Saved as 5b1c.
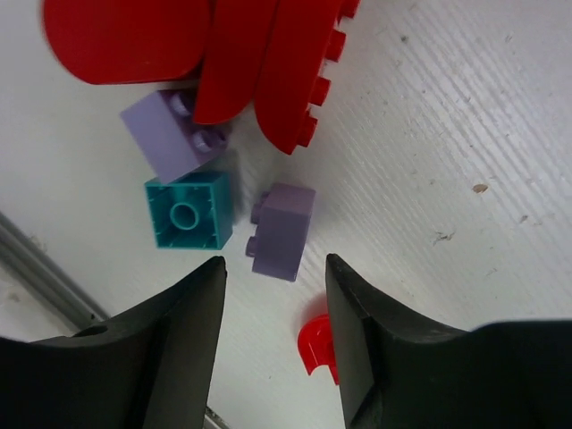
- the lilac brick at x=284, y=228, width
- 21 mm
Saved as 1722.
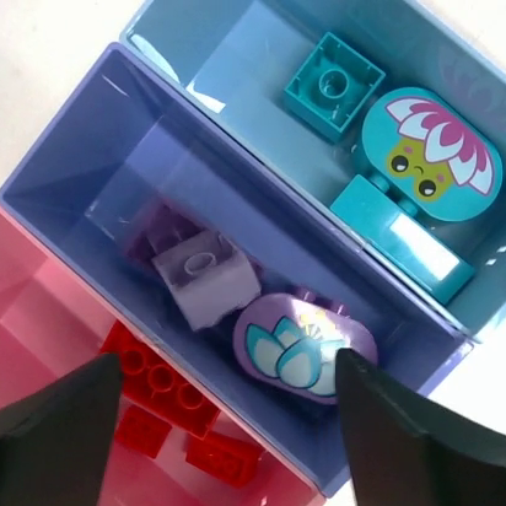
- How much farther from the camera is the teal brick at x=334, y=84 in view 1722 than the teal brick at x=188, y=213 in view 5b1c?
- 52 mm
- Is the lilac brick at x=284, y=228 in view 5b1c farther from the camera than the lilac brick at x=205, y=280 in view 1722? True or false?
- false
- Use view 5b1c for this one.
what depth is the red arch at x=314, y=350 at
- 188 mm
